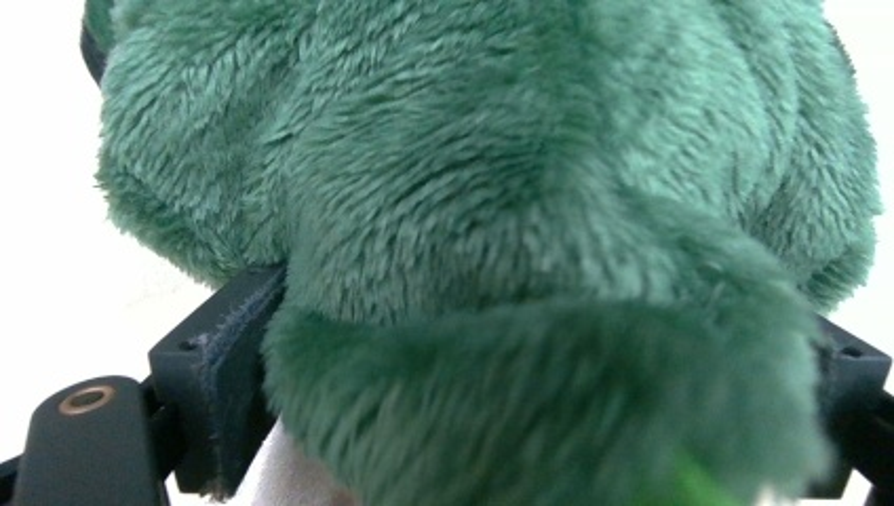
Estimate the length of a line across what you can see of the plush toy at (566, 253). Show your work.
Physical size ~ 14.5 cm
Endpoints: (161, 253), (871, 253)
Size in pixels = 871 - 161 = 710 px
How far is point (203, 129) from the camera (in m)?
0.088
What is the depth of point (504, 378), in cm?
6.2
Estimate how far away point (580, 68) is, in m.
0.075
